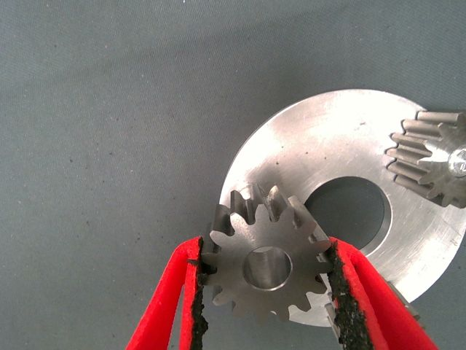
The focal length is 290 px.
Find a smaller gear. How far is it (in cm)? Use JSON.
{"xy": [429, 153], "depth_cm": 12.4}
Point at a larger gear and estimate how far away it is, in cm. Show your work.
Position in the image: (269, 262)
Edge pixels: (209, 235), (323, 273)
Apparent size = √((323 − 209)² + (273 − 235)²) = 120 px
Actual size ≈ 3.7 cm
Depth = focal length × actual size / apparent size = 290 × 3.7 / 120 = 8.9 cm
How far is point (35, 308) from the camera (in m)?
0.175
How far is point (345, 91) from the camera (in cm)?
14.1
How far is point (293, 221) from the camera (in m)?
0.086
